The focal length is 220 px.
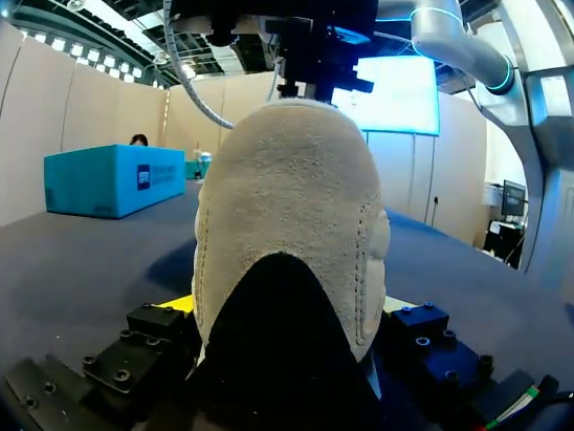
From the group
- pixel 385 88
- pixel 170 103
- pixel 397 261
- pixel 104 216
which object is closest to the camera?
pixel 397 261

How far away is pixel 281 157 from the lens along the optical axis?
0.187 feet

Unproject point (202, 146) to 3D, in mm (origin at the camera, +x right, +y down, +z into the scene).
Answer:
(-967, -786, 2321)

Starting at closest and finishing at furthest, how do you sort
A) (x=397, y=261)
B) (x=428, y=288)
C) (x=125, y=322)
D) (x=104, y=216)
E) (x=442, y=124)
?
(x=125, y=322), (x=428, y=288), (x=397, y=261), (x=104, y=216), (x=442, y=124)

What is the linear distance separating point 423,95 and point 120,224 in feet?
5.893

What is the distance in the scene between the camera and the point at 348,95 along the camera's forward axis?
1.573 meters

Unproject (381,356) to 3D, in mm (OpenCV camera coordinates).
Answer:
(37, 55, 68)

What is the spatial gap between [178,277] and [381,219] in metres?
0.186

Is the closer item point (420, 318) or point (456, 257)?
point (420, 318)

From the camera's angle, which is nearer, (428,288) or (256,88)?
(428,288)

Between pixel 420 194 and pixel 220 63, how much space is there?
5.319 meters

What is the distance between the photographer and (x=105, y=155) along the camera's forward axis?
0.972ft

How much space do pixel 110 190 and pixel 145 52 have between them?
6.311 m

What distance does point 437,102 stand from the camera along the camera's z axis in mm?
1156

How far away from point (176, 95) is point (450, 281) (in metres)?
3.044

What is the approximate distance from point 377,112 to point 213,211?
174.9 cm

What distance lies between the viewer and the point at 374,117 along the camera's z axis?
148.0 cm

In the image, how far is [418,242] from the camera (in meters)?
0.313

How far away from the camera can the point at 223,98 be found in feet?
7.101

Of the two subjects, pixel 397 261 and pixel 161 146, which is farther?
pixel 161 146

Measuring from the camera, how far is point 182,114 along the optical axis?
229.2cm

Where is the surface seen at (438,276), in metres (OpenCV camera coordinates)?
(0.171, 0.070, 0.202)

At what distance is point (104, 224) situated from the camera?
290 mm
